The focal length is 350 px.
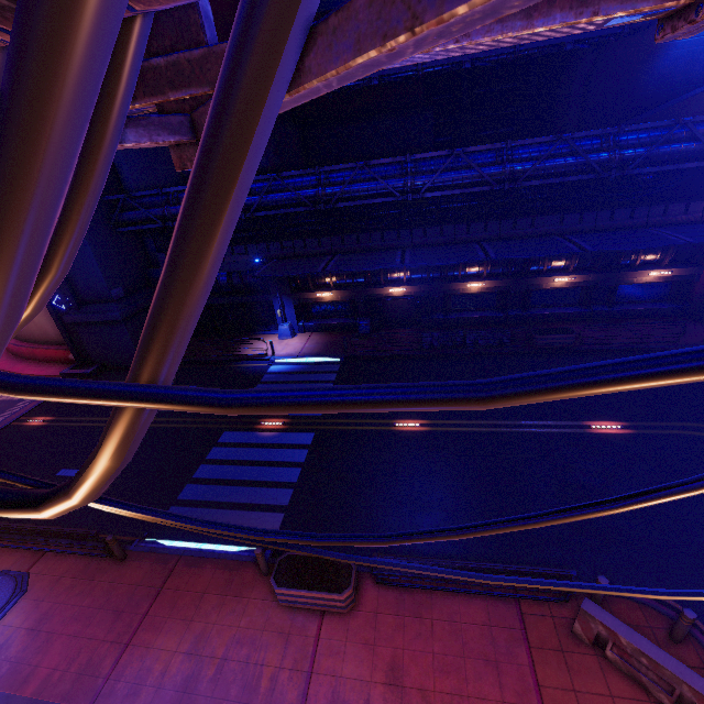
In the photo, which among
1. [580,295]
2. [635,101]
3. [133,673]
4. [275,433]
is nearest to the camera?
[133,673]

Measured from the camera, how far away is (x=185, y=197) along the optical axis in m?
1.27

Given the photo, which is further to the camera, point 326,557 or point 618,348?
point 618,348

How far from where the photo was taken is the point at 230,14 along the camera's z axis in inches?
848

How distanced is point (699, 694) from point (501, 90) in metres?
44.0

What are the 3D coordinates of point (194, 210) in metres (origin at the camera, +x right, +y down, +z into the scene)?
(-0.56, -0.50, 1.25)

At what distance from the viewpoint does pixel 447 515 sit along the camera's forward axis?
1168 centimetres

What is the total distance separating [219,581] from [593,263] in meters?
24.6

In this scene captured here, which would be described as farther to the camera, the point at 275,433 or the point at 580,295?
the point at 580,295

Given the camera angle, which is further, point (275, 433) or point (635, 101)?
point (635, 101)

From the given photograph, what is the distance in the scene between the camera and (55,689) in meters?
8.55

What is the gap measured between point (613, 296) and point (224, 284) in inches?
1014

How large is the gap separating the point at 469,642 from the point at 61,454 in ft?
62.2

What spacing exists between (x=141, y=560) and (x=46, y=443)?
11129mm

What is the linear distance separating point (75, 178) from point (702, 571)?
14.7 meters

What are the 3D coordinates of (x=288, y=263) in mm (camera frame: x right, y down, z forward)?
(-3863, -5409, 21500)

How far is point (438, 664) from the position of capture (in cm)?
810

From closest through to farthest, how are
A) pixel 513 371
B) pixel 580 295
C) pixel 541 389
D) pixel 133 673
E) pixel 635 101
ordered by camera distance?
1. pixel 541 389
2. pixel 133 673
3. pixel 513 371
4. pixel 580 295
5. pixel 635 101

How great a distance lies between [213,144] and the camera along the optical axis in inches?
44.8

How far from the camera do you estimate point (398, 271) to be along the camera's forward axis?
76.0 ft

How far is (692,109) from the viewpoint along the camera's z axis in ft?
65.6

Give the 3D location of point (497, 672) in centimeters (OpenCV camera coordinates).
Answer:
(325, 716, 786)

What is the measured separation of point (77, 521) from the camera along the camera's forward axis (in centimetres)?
1324
